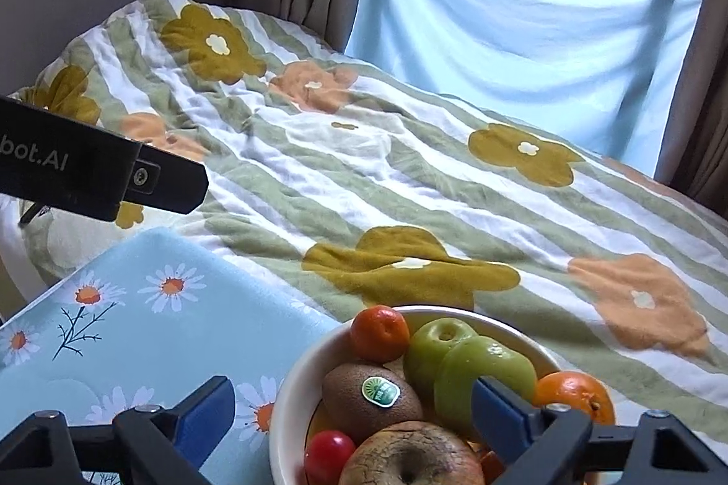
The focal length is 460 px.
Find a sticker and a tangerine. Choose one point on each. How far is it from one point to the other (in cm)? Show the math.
Sticker: pixel (372, 396), depth: about 25.0 cm
Tangerine: pixel (379, 334), depth: about 27.9 cm
Gap in the image plane: about 3.2 cm
Depth gap = 27.9 - 25.0 = 2.9 cm
Distance = sqrt(gap in the image plane^2 + depth gap^2) = sqrt(3.2^2 + 2.9^2) = 4.3 cm
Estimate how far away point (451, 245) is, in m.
0.74
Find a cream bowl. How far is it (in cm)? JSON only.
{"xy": [289, 389], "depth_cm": 25.7}
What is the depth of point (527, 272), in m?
0.68
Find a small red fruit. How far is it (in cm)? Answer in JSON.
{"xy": [328, 454], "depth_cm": 23.0}
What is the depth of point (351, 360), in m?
0.28
